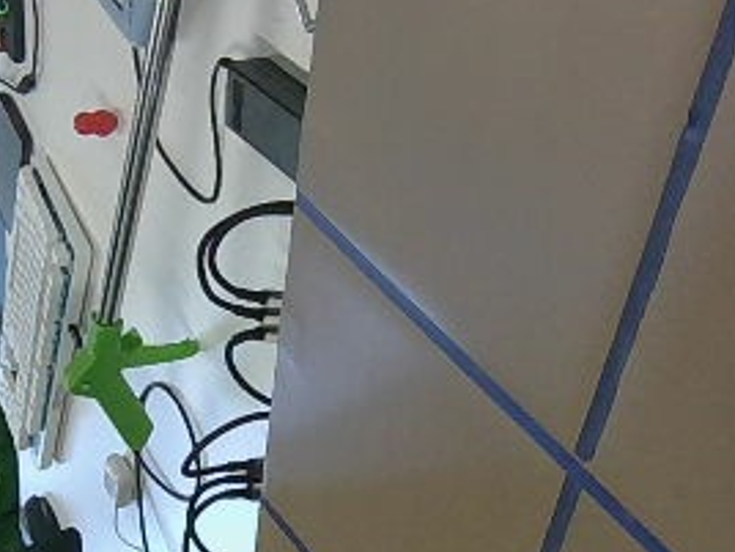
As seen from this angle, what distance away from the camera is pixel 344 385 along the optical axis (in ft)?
2.377

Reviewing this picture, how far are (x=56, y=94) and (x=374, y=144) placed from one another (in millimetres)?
627

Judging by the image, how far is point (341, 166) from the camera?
671 mm

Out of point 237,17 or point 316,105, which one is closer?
point 316,105

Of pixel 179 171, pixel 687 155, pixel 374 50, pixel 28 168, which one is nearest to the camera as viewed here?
pixel 687 155

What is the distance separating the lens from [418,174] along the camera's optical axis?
61.6 centimetres

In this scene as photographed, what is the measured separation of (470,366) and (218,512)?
0.457 m

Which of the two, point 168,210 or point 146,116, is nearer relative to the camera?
point 146,116

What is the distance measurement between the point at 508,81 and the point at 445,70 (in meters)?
0.042

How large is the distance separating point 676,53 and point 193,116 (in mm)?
538

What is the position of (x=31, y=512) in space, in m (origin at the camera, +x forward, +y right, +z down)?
(1.619, -0.438, 0.307)

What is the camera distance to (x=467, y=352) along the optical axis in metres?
0.618

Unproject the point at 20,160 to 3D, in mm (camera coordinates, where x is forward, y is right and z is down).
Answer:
(1312, -358, -120)

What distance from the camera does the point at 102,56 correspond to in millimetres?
1072

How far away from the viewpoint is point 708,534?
20.10 inches

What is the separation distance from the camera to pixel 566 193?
53.4 centimetres

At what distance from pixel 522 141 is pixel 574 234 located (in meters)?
0.046

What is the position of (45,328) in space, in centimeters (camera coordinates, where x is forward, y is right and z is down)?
(130.7, -33.5, 5.3)

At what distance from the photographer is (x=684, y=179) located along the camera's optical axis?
481 mm

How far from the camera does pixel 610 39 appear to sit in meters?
0.495

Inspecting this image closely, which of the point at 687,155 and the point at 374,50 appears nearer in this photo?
the point at 687,155

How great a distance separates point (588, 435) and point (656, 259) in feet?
0.311

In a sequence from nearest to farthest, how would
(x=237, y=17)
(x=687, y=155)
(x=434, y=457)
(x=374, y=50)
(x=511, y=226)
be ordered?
(x=687, y=155) → (x=511, y=226) → (x=374, y=50) → (x=434, y=457) → (x=237, y=17)
